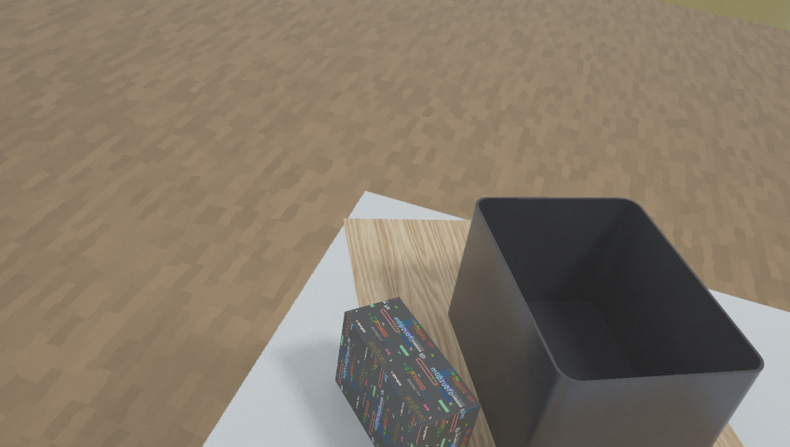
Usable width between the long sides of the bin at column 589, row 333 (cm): 21 centimeters
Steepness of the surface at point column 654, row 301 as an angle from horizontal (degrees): 90°
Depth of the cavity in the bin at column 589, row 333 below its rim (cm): 17 centimeters
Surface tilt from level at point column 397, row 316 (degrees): 0°
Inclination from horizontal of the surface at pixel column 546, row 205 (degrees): 90°
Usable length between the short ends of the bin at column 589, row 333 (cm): 28 centimeters
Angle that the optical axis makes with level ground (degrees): 36°
